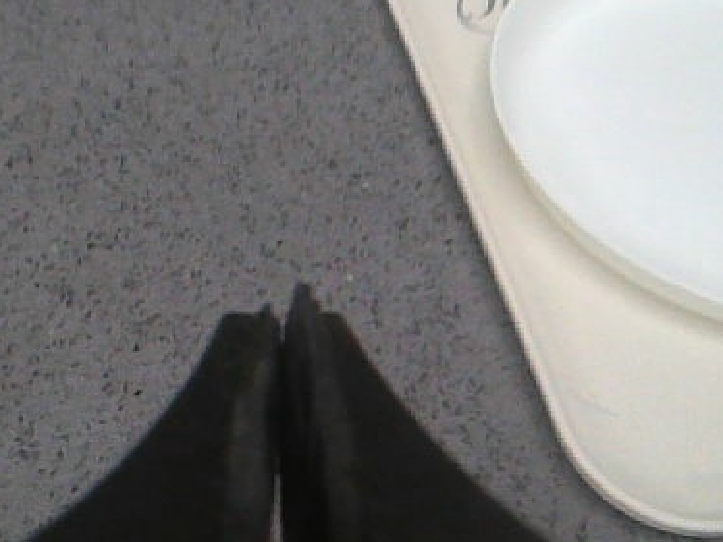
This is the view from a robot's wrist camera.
**Question:** between the surface at <430, 382> and the surface at <689, 51> which is further from camera
**Answer:** the surface at <689, 51>

**Question:** Range to the surface at <160, 81>, in inches? No need to be exact. Say it as you would aloud.
**Answer:** fourteen inches

**Question:** Is the surface at <714, 305> out past 20 inches from the camera?
**Answer:** no

**Question:** What's the range from the camera to the surface at <461, 286>, in inches? No need to be exact. Say it as you would aloud.
**Answer:** twelve inches

**Question:** Estimate the distance from the camera to the surface at <205, 203>. In inches, please. No need to be exact. Say it as you would aloud.
**Answer:** thirteen inches

